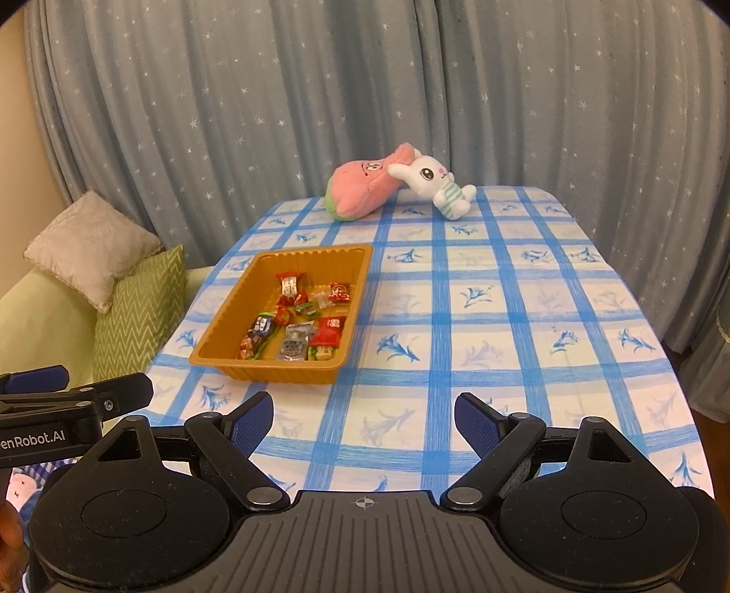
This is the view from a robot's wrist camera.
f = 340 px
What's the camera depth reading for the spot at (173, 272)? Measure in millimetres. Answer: Around 1021mm.
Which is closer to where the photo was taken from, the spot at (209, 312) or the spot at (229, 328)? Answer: Should be the spot at (229, 328).
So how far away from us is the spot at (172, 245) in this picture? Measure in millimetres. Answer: About 1214mm.
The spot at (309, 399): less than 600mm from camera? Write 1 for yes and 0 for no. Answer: 1
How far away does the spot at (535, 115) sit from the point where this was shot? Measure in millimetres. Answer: Looks like 756mm.
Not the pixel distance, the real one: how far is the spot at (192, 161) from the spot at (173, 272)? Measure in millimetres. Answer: Estimated: 382mm.
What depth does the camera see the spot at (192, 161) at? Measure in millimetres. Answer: I'd estimate 946mm.
